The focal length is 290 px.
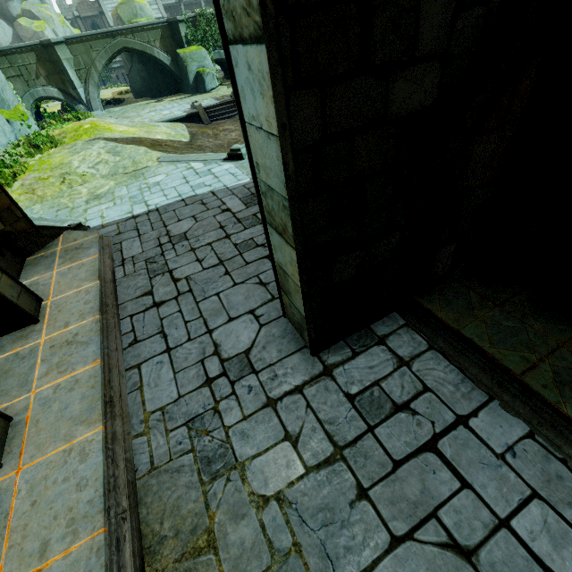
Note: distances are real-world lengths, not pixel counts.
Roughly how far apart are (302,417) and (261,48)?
3.72m

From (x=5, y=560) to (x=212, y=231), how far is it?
6.18m

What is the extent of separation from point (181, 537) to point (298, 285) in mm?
2912

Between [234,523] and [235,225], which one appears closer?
[234,523]

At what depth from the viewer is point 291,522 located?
2.89 meters

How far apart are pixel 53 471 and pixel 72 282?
3927 millimetres

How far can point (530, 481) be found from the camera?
287cm

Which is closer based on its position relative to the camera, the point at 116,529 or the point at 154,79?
the point at 116,529

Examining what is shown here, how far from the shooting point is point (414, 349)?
161 inches

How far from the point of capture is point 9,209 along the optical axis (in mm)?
6656

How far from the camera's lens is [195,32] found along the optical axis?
79.3ft

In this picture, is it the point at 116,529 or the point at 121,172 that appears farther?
the point at 121,172

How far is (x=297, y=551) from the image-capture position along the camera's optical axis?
273cm

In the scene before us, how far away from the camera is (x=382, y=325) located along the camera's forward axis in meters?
4.48

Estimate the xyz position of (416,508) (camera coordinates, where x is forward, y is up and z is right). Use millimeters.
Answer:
(2840, -2205, 1300)

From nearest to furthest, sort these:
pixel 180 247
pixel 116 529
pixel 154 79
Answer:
pixel 116 529
pixel 180 247
pixel 154 79

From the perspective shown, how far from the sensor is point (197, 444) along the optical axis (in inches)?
140

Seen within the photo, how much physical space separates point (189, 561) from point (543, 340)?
4700mm

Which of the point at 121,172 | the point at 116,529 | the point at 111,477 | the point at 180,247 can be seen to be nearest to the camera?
the point at 116,529

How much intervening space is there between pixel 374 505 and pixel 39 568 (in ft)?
10.6

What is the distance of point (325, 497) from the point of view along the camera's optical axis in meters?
3.00

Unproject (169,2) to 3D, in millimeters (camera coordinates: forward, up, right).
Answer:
(48375, 47997, -19728)

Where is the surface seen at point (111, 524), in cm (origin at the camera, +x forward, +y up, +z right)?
(294, -244, -179)
